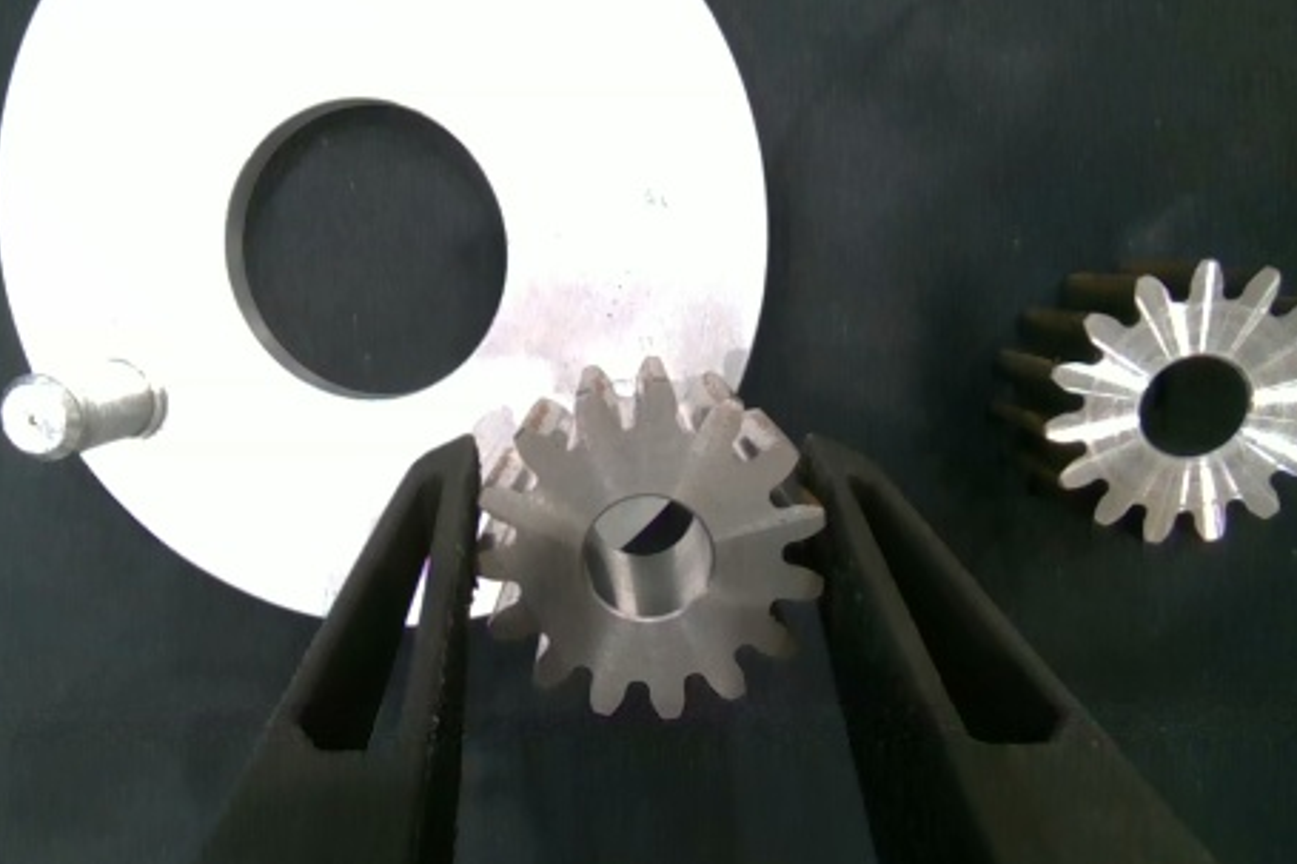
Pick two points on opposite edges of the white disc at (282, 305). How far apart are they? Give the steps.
Physical size ~ 13.6 cm
Edge pixels: (12, 305), (759, 305)
Apparent size = 759 - 12 = 747 px
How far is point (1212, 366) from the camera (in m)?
0.136
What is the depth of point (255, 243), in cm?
16.9
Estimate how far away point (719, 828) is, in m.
0.189
